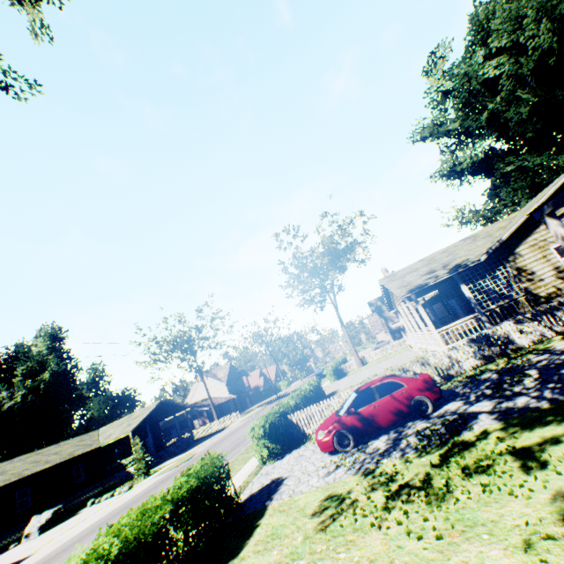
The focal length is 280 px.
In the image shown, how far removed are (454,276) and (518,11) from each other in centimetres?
3617

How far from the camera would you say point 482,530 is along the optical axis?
4.24 meters

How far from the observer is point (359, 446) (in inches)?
388

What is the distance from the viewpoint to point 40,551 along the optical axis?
15.5 m

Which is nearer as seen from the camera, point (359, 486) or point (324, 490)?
point (359, 486)

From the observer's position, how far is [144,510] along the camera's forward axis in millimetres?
6250

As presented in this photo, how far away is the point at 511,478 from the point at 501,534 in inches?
55.5

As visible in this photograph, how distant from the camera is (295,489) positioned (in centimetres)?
870

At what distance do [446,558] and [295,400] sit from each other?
14.7m

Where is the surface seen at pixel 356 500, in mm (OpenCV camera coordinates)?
(1737, 5088, 6578)

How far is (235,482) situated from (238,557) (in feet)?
19.3

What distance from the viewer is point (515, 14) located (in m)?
29.0

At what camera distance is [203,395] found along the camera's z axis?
209 feet

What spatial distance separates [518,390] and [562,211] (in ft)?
28.4

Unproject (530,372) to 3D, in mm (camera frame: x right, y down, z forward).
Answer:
(8446, 3076, 9602)

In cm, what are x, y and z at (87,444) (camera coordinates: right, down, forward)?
(-2199, 1840, 3191)

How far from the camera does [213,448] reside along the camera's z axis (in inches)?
985

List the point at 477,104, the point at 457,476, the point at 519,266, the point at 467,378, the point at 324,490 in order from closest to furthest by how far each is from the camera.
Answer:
the point at 457,476
the point at 324,490
the point at 467,378
the point at 519,266
the point at 477,104

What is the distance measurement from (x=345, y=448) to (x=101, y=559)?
7.38 metres

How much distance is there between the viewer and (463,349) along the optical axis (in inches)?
520

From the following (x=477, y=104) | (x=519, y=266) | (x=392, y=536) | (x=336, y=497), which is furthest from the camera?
(x=477, y=104)

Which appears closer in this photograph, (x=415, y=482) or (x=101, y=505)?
(x=415, y=482)

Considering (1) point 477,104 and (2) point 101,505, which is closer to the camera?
(2) point 101,505
